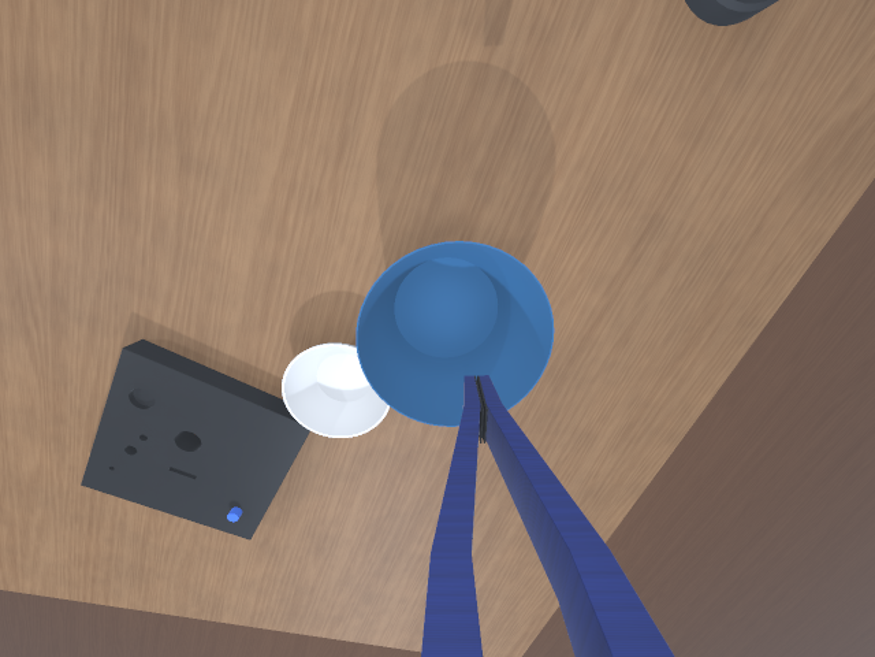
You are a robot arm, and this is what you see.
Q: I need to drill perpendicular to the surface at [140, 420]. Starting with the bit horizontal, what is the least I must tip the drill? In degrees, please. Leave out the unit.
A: 90
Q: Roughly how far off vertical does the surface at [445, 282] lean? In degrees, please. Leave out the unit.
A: 90
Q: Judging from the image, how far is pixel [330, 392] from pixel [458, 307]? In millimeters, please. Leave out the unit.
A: 156
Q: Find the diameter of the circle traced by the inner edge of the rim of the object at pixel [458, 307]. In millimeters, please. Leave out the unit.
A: 135
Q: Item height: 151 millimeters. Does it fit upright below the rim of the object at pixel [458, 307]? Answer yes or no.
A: No.
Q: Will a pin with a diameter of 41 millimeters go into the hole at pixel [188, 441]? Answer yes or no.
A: No.
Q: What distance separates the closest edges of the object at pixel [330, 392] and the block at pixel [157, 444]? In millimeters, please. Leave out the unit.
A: 7
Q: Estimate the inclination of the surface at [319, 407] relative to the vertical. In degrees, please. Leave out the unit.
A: 41
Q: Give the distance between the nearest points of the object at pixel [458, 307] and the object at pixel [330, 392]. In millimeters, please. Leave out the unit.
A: 15
